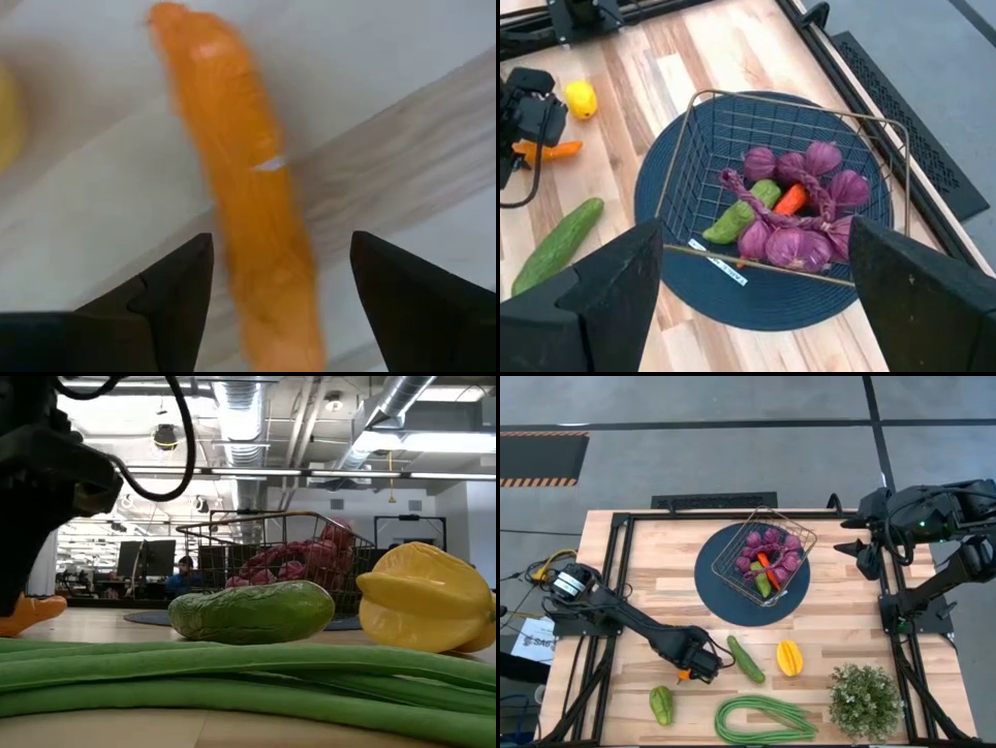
The z-distance from the camera to the small green vegetable @ column 733, row 220 is 52.2 cm.
